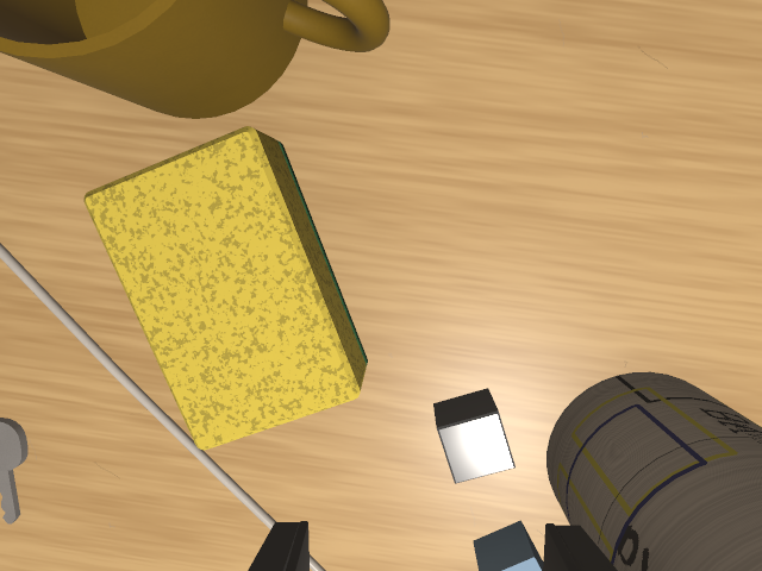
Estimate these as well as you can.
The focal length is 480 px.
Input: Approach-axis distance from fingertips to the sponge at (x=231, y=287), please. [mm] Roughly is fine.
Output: 37
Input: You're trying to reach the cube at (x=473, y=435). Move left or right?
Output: right
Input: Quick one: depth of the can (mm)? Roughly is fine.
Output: 133
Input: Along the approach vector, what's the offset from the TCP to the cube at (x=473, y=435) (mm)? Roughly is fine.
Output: 47
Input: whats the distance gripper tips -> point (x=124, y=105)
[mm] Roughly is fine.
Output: 191
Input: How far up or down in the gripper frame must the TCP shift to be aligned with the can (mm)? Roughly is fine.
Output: 19 up
